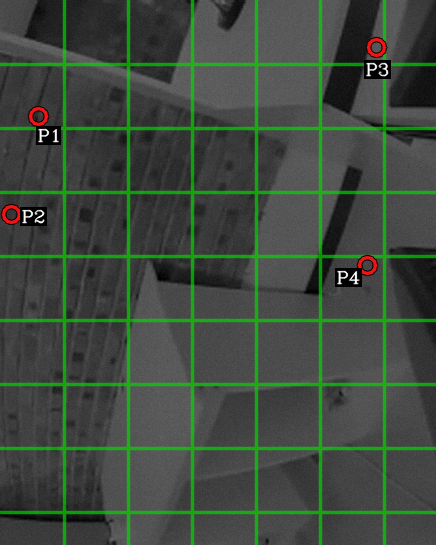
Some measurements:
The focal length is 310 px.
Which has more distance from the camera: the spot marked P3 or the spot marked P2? the spot marked P2
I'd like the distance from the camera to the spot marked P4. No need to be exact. 118 cm
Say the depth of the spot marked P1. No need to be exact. 76 cm
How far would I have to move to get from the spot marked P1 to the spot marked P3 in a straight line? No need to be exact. 88 cm
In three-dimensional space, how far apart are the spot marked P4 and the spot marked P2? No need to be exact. 126 cm
